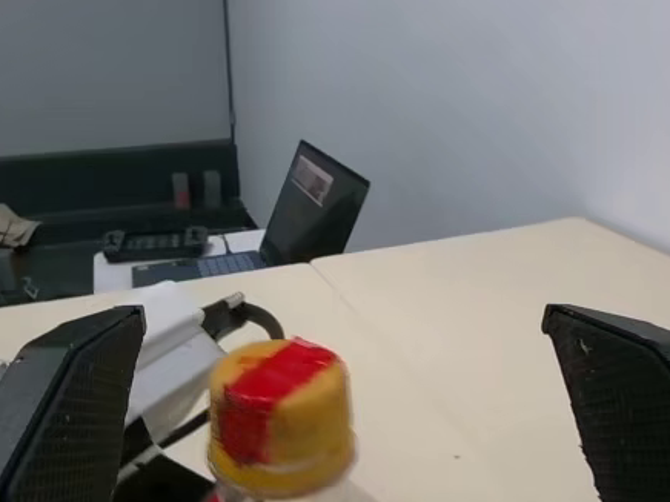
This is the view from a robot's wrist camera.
> what is distance of the spot at <600, 398> to the camera
approximately 90 millimeters
> Say which is more distant from the camera: the spot at <226, 241> or the spot at <564, 376>.
the spot at <226, 241>
> depth of the spot at <29, 370>
approximately 70 millimeters
> 300 millimeters: is the spot at <0, 341> farther than that from the camera? Answer yes or no.
yes
> I need the depth offset of the spot at <314, 151> relative to the spot at <656, 330>, please.
approximately 917 millimeters
> dist the spot at <0, 341> to the spot at <656, 330>?
approximately 611 millimeters
